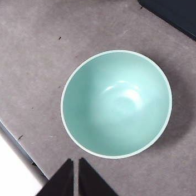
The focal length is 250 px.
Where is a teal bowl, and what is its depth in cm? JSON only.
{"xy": [116, 103], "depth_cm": 32.1}
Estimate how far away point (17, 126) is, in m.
0.367
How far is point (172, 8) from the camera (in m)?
0.327
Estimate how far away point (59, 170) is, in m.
0.108
